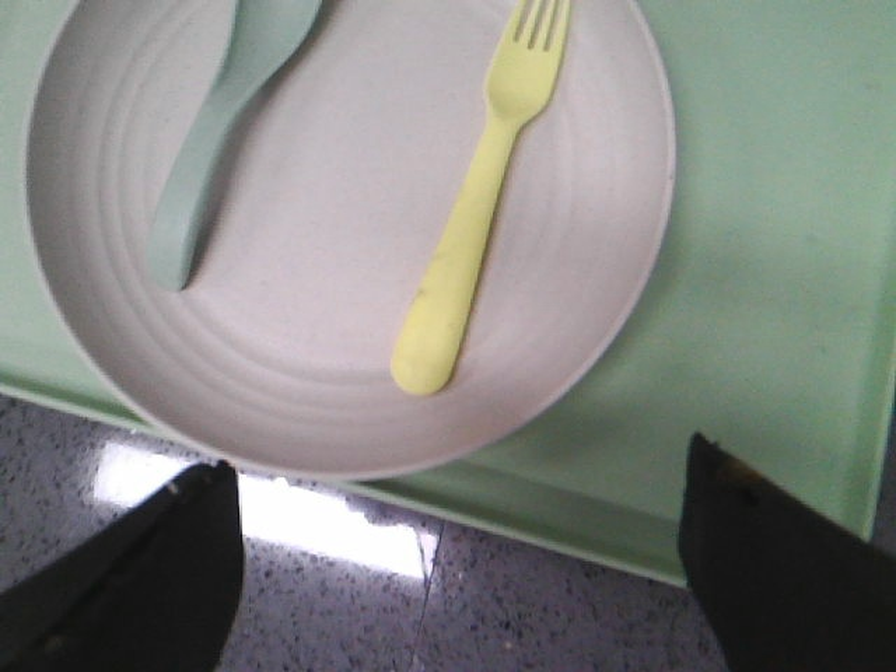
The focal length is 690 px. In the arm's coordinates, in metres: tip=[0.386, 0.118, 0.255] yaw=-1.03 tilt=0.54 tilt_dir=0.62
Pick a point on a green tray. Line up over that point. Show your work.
Green tray: pixel (758, 342)
Where the gripper would land: (477, 473)
Error right in the image ≈ 0.104 m
Error up in the image ≈ 0.045 m
Image right, in the arm's axes = (cos(yaw), sin(yaw)) = (cos(-1.03), sin(-1.03)) = (0.515, -0.857)
Image up, in the arm's axes = (-sin(yaw), cos(yaw)) = (0.857, 0.515)
Move = error right × image right + error up × image up = 0.104 × (0.515, -0.857) + 0.045 × (0.857, 0.515) = (0.092, -0.066) m
New position = tip + move = (0.386, 0.118) + (0.092, -0.066) = (0.478, 0.052) m
Length of the move = √(0.092² + (-0.066)²) = 0.113 m
Lined up to begin with (within 0.02 m)? 0.113 ≥ 0.02, so no
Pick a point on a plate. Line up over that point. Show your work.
Plate: pixel (259, 364)
Where the gripper would land: (477, 473)
Error right in the image ≈ -0.078 m
Error up in the image ≈ 0.041 m
Image right, in the arm's axes = (cos(yaw), sin(yaw)) = (cos(-1.03), sin(-1.03)) = (0.515, -0.857)
Image up, in the arm's axes = (-sin(yaw), cos(yaw)) = (0.857, 0.515)
Move = error right × image right + error up × image up = -0.078 × (0.515, -0.857) + 0.041 × (0.857, 0.515) = (-0.005, 0.088) m
New position = tip + move = (0.386, 0.118) + (-0.005, 0.088) = (0.381, 0.206) m
Length of the move = √((-0.005)² + 0.088²) = 0.088 m
Lined up to begin with (within 0.02 m)? 0.088 ≥ 0.02, so no
